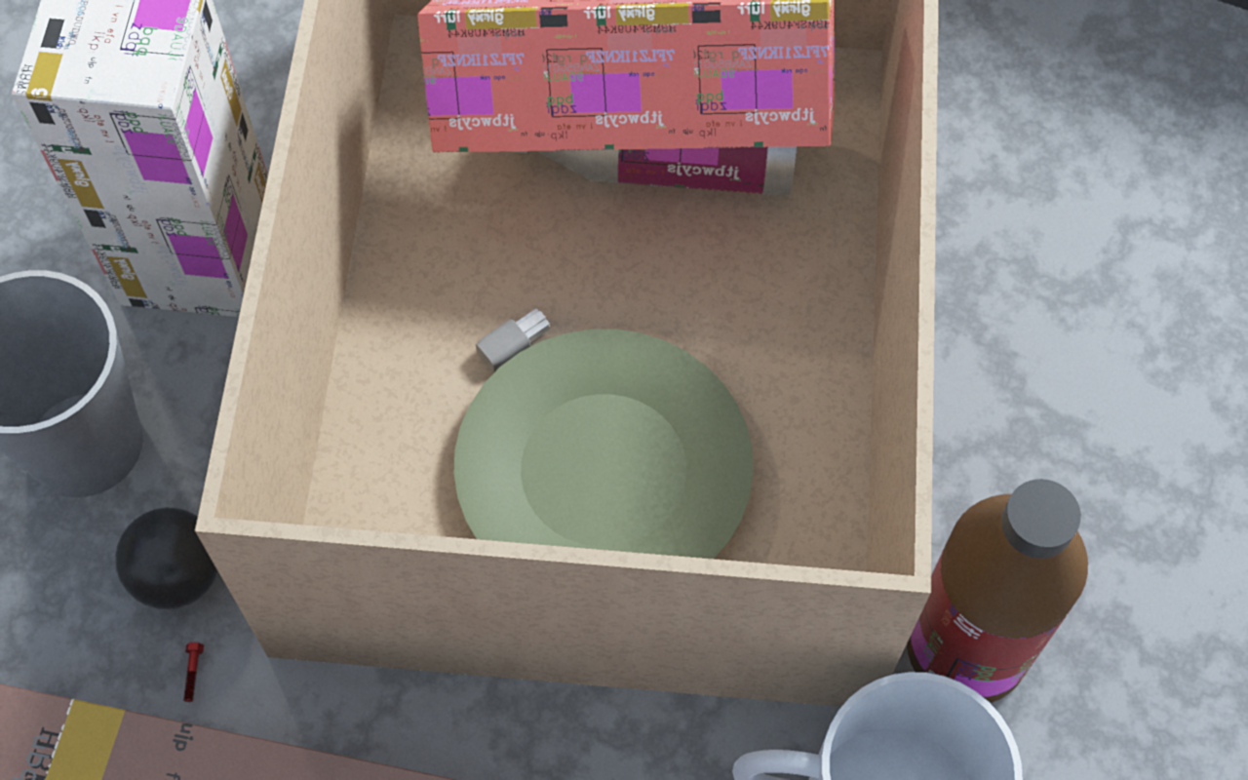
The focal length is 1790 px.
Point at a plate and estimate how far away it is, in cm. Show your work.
Pixel: (604, 448)
Edges: (460, 427), (752, 451)
Size in the image = √((752 - 460)² + (451 - 427)²) = 293 px
True size ≈ 15.0 cm
Distance = focal length · true size / size in the image = 1790 · 15.0 / 293 = 91.6 cm
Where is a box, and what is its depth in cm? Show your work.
Pixel: (627, 74)
Edges: (424, 76), (834, 76)
Size in the image = 834 - 424 = 410 px
True size ≈ 20.3 cm
Distance = focal length · true size / size in the image = 1790 · 20.3 / 410 = 88.6 cm
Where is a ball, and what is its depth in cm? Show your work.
Pixel: (164, 560)
Edges: (145, 513), (180, 606)
Size in the image = √((180 - 145)² + (606 - 513)²) = 99 px
True size ≈ 4.8 cm
Distance = focal length · true size / size in the image = 1790 · 4.8 / 99 = 86.8 cm
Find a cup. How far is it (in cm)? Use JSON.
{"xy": [55, 376], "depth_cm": 92.4}
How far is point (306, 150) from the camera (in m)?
0.851
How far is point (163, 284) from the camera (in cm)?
94.2
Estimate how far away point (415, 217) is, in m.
0.992
